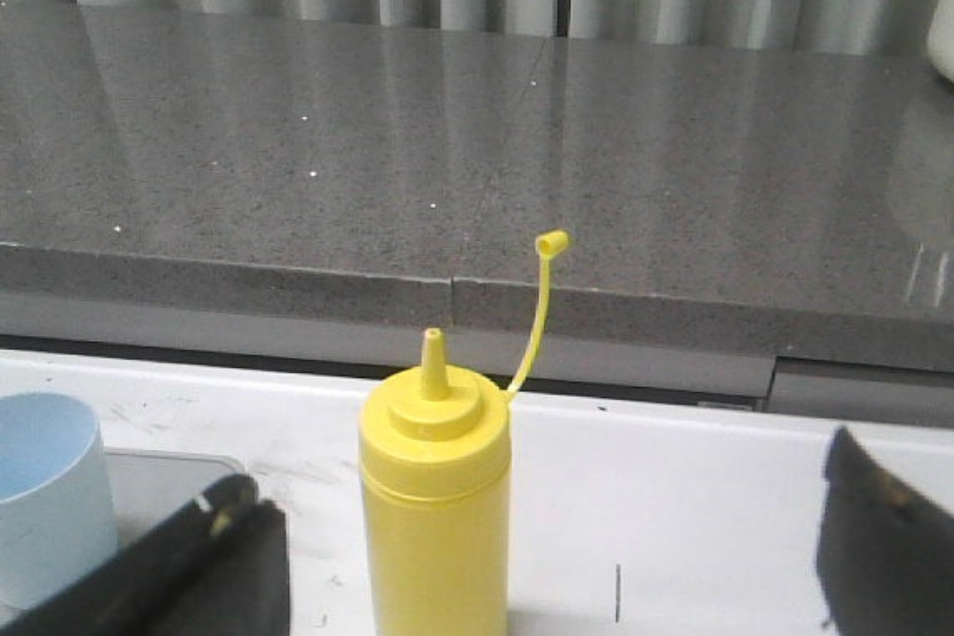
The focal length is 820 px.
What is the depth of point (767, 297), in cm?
55.0
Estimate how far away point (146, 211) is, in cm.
62.7
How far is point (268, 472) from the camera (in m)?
0.528
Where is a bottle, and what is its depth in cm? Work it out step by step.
Location: (437, 456)
Opposite edges: (360, 453), (507, 475)
Size in pixels = sqrt((507 - 360)**2 + (475 - 453)**2) = 149 px
Actual size ~ 5.9 cm
Distance from the camera = focal length * actual size / size in pixels = 820 * 5.9 / 149 = 32.5 cm
